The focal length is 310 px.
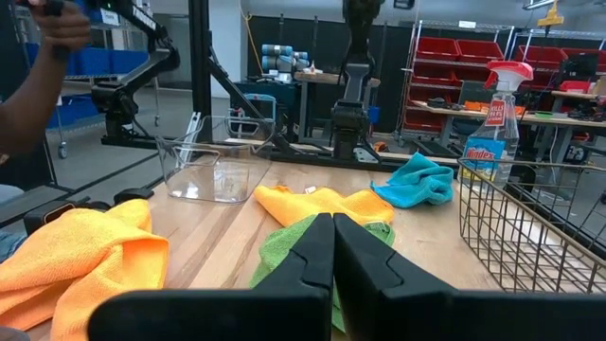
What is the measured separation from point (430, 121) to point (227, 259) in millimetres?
3809

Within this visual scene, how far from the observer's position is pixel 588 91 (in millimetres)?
3130

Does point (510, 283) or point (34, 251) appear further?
point (510, 283)

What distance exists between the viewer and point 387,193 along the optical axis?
59.0 cm

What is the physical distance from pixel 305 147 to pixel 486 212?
47.5 centimetres

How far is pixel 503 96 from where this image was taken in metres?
0.599

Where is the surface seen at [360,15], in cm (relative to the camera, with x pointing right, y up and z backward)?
(11.2, 31.3, -60.9)

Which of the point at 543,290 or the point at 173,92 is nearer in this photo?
the point at 543,290

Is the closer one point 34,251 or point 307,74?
point 34,251

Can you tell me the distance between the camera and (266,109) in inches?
104.45

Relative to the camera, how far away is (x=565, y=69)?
3463 mm

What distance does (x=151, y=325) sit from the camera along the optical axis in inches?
1.39

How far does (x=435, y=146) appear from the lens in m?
2.340

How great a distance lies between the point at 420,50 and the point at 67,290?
4103mm

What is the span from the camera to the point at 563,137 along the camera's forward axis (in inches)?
126.68

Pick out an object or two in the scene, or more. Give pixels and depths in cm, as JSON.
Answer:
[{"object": "table", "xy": [213, 242], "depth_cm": 41.8}]

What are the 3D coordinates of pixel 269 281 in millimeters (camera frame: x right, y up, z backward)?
(-7, -22, -61)

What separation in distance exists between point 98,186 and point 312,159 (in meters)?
2.531
